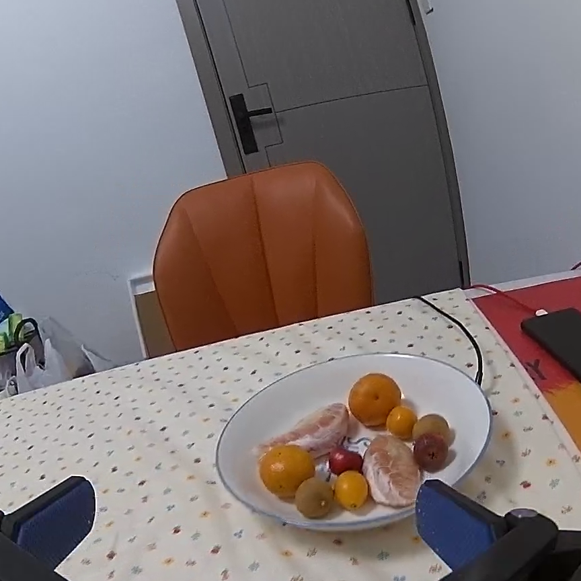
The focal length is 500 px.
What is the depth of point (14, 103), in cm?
171.5
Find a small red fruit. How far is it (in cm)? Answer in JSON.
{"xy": [345, 458], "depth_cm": 35.3}
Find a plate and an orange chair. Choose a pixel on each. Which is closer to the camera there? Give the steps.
Plate: pixel (239, 436), depth ≈ 40.5 cm
Orange chair: pixel (263, 255), depth ≈ 112.1 cm
Comparison: 40.5 < 112.1
Closer: plate
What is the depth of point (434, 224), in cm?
191.6
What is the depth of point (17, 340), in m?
1.97
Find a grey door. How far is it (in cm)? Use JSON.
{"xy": [327, 73], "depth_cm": 166.5}
